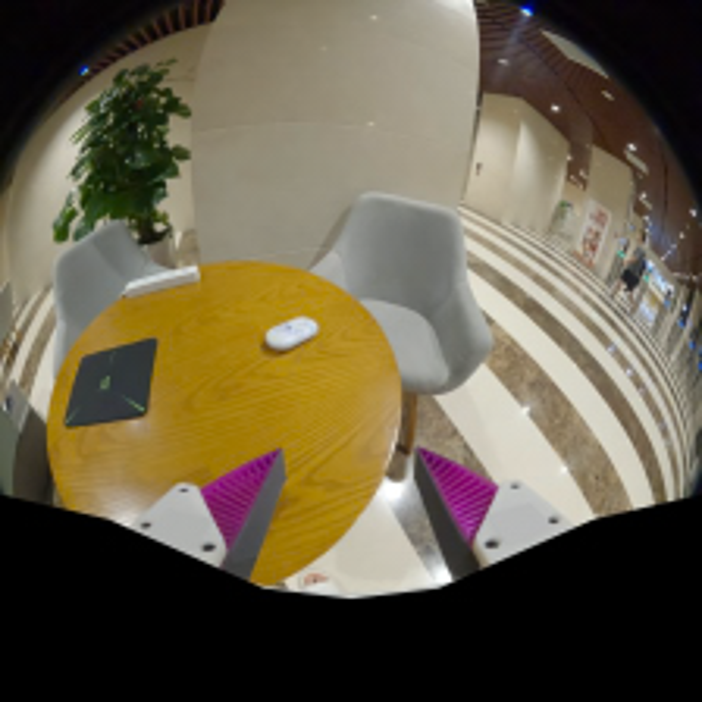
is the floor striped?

yes, it is

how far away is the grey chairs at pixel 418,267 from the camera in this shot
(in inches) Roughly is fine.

45 inches

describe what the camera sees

A fisheye view past two gripper jaws of a round wooden table holding a dark flat square item and a white mouse-like object, with grey chairs, a leafy plant and a striped-floor hall around it.

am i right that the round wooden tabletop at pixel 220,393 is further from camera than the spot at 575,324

No

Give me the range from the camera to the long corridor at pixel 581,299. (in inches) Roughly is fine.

122 inches

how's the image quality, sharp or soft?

a bit soft, low-res

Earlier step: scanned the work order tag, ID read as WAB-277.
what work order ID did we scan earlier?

The work order ID was WAB-277.

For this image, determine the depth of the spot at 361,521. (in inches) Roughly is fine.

36 inches

